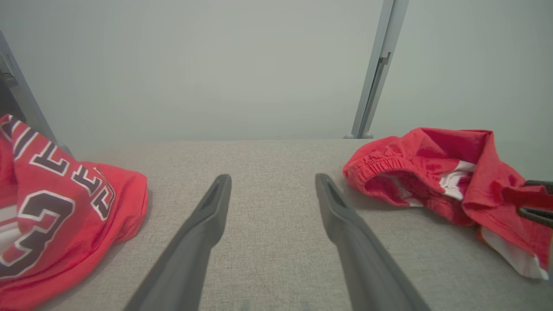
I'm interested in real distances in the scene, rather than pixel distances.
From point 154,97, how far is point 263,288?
2.058 feet

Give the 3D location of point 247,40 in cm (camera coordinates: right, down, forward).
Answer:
(-8.2, -33.3, 55.8)

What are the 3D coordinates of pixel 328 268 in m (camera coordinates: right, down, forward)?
(0.047, 0.097, 0.197)

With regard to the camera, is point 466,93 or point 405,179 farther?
point 466,93

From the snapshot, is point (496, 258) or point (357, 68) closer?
point (496, 258)

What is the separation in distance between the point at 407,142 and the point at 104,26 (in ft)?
2.327

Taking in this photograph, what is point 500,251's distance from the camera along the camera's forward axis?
204 millimetres

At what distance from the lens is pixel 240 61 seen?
0.584 m

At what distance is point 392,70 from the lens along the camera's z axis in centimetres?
65.6

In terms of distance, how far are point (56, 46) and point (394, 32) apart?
0.912m

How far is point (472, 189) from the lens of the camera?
21.5cm

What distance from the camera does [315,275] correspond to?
0.629 feet

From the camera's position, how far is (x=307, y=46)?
0.584m

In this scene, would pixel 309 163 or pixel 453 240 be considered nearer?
pixel 453 240

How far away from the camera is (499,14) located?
57.9 cm

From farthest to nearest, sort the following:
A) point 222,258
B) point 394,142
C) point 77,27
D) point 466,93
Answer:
point 466,93 > point 77,27 > point 394,142 > point 222,258

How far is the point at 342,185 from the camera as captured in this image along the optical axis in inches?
11.54

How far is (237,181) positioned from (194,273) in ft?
0.776

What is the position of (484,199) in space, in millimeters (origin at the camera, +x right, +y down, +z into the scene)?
(212, 35, 209)

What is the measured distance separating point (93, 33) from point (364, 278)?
0.752 metres

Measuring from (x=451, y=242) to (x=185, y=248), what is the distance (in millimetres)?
275

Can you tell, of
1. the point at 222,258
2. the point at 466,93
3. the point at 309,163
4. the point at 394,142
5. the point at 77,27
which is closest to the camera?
the point at 222,258

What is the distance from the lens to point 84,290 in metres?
0.173
